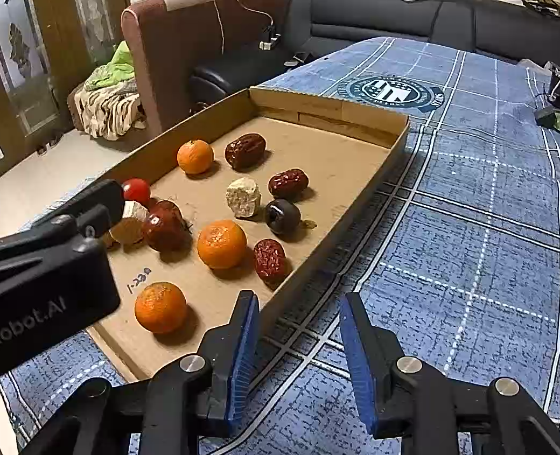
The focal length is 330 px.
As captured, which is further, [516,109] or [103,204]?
[516,109]

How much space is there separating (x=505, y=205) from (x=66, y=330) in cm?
30.6

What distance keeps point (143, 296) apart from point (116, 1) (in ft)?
11.907

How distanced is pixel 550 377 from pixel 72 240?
240mm

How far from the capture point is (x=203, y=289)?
21.1 cm

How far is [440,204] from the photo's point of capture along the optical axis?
250mm

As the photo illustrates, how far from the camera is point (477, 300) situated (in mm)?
183

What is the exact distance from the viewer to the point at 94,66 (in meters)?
2.655

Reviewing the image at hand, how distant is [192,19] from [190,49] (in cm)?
15.3

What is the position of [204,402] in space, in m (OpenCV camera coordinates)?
(-0.018, 0.041, 0.068)

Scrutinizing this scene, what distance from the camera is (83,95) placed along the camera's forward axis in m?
2.058

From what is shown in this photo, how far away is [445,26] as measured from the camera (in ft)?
3.416

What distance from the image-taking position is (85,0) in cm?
221.2

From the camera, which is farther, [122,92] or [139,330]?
[122,92]

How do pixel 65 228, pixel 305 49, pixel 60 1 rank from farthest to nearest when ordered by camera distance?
pixel 60 1 → pixel 305 49 → pixel 65 228

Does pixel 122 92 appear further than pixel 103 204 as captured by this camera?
Yes

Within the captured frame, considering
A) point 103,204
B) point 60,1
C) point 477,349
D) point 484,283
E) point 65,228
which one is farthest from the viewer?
point 60,1

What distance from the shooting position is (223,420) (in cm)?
6.4

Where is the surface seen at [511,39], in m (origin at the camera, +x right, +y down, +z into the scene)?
(0.885, -0.720, 0.887)

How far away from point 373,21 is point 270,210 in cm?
140.9

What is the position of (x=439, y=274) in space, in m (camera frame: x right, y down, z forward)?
(0.106, 0.032, 0.203)

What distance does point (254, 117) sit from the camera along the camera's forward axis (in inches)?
15.58

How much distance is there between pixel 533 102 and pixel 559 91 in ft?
0.182
